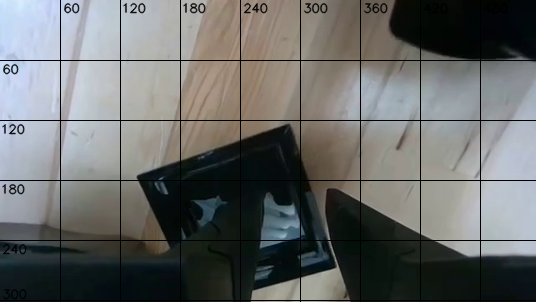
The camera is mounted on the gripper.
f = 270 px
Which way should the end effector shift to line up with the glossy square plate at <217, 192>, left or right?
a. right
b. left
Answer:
b
